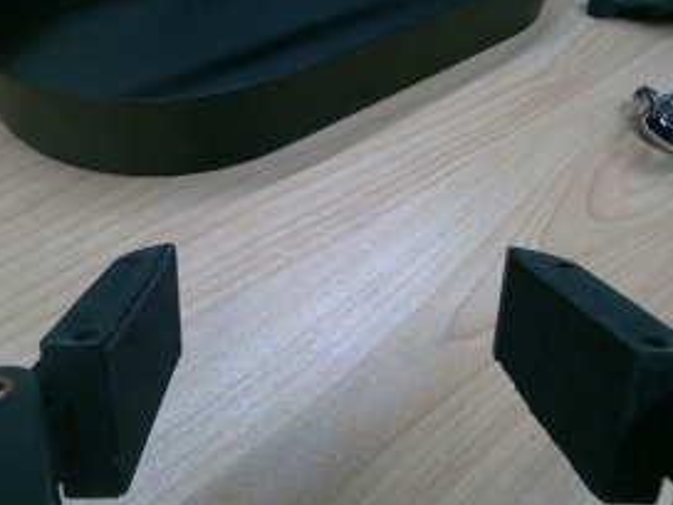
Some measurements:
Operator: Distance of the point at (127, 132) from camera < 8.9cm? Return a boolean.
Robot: False
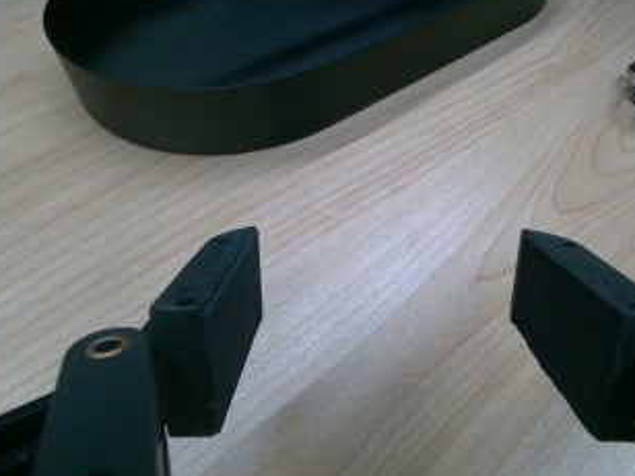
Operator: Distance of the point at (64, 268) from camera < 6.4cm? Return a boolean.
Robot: False
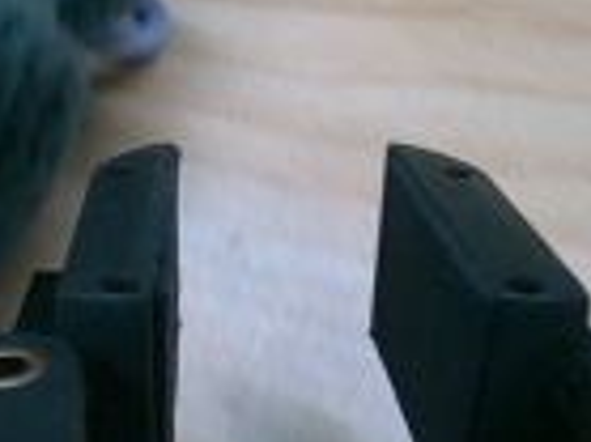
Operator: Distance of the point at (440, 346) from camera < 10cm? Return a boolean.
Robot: True
